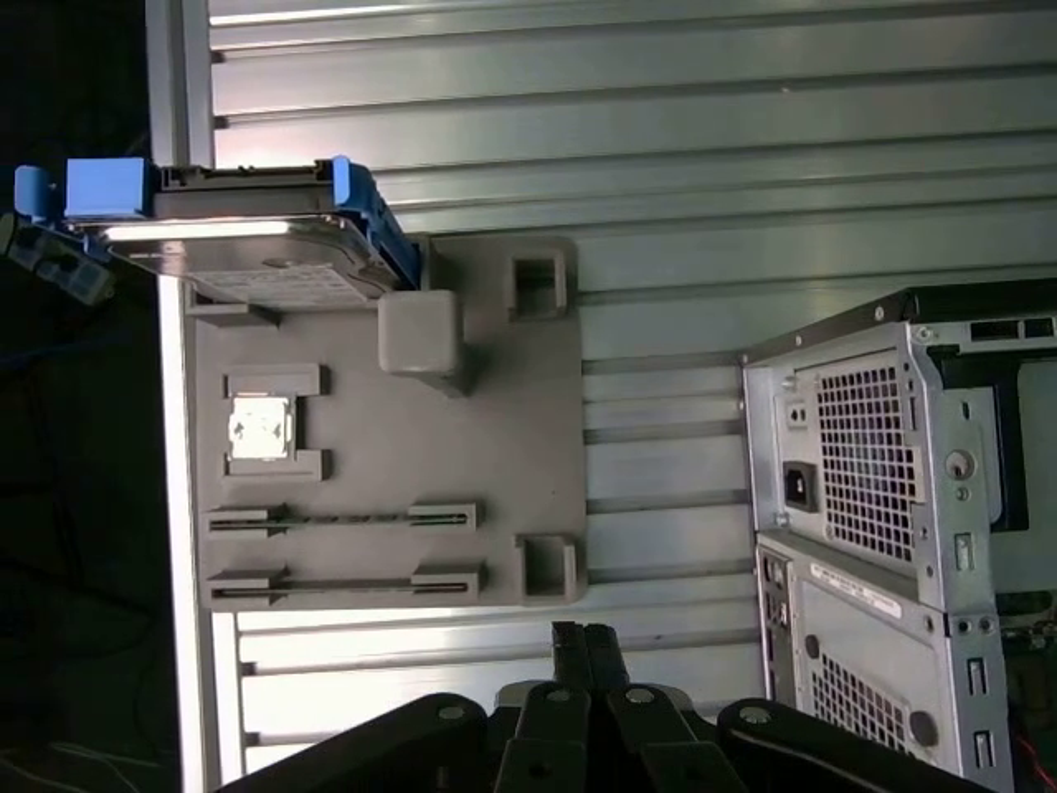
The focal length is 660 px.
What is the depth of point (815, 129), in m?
0.380
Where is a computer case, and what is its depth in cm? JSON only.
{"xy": [859, 481], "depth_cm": 27.5}
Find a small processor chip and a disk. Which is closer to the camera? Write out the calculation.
Small processor chip: at (263, 425), depth: about 35.5 cm
Disk: at (250, 240), depth: about 23.4 cm
Depths: 23.4 < 35.5
Closer: disk
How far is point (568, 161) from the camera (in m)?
0.380
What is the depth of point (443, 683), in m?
0.371
